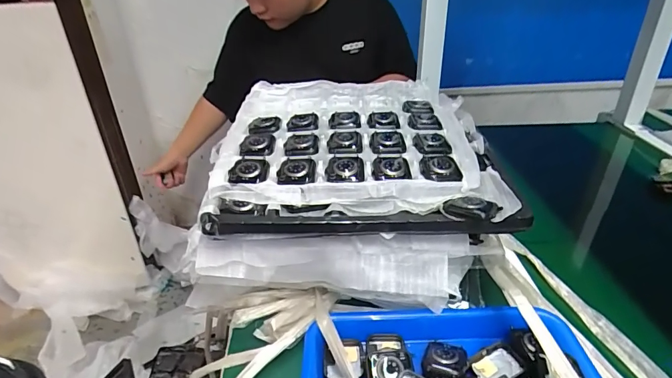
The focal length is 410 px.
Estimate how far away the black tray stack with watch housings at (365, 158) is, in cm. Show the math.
Endpoints: (197, 218), (532, 214)
Real span ≈ 41.5 cm
Span in pixels = √((532 − 197)² + (218 − 214)²) = 335 px
Depth = focal length × real span ÷ span in pixels = 410 × 41.5 ÷ 335 = 50.8 cm
